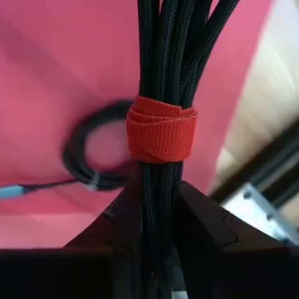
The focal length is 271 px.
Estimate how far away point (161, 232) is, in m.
0.088
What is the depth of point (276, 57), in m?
0.239
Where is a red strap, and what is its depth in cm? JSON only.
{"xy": [161, 131], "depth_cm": 8.0}
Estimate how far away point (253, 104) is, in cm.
25.7
